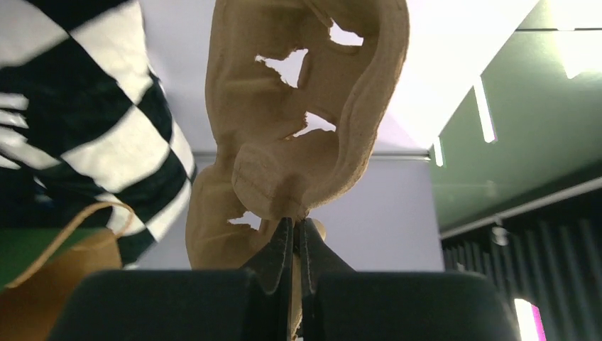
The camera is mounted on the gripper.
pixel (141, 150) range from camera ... 58.4cm
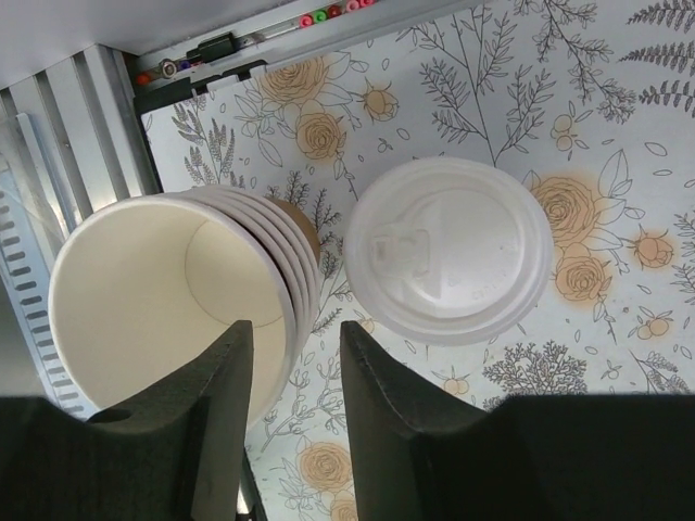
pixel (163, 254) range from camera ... 20.2cm
